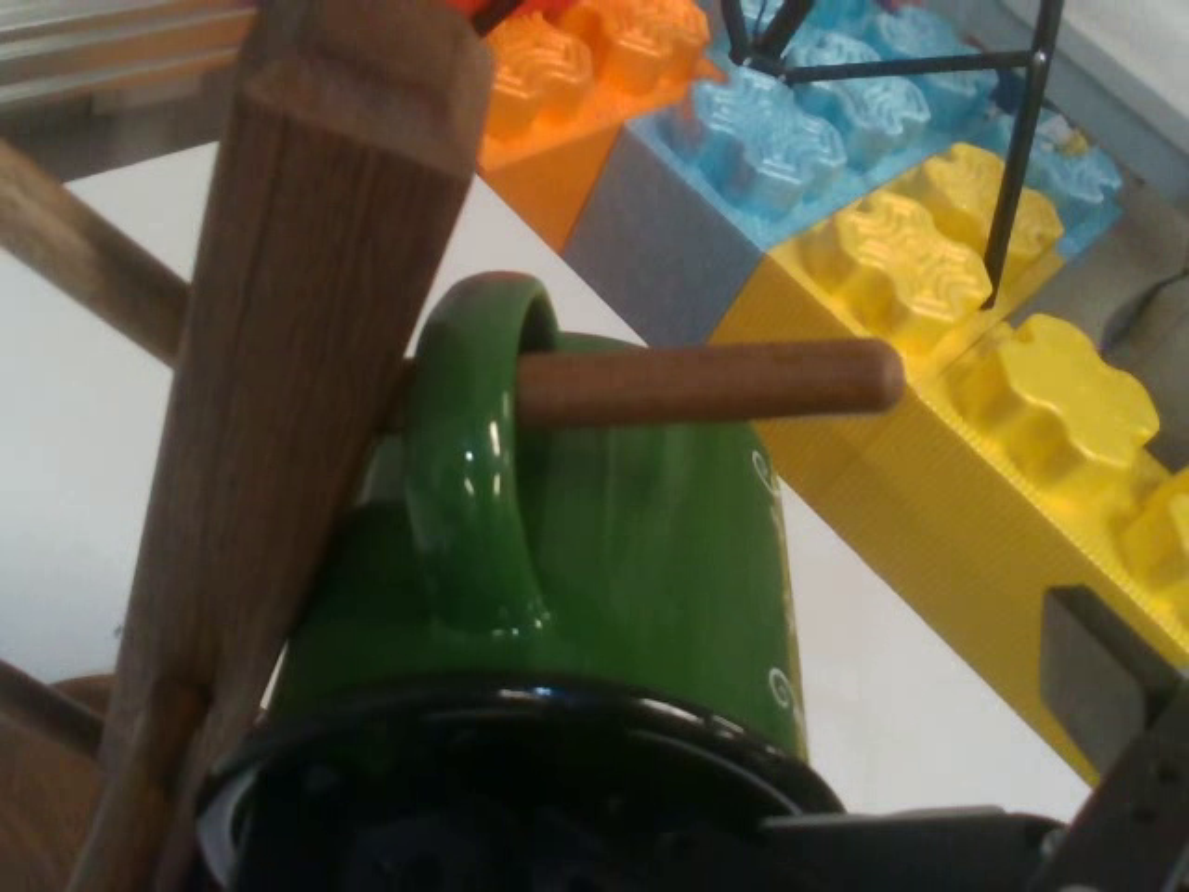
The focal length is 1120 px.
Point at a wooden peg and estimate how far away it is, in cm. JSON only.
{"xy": [716, 381], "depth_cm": 12.9}
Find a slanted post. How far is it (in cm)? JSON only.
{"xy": [307, 370], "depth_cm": 12.0}
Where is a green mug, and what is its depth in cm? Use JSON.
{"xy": [632, 577], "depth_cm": 14.2}
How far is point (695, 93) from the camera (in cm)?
94.1
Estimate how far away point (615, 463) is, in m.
0.155
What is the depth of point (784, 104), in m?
0.980
